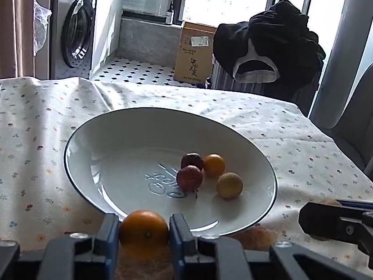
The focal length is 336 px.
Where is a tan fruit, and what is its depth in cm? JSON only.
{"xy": [230, 185], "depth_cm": 32.1}
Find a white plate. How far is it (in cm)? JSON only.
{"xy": [114, 177], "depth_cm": 33.0}
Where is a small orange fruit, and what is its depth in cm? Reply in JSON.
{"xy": [214, 165], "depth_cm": 34.8}
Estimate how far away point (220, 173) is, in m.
0.35
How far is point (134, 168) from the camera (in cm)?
35.1
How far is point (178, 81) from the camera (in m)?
2.58
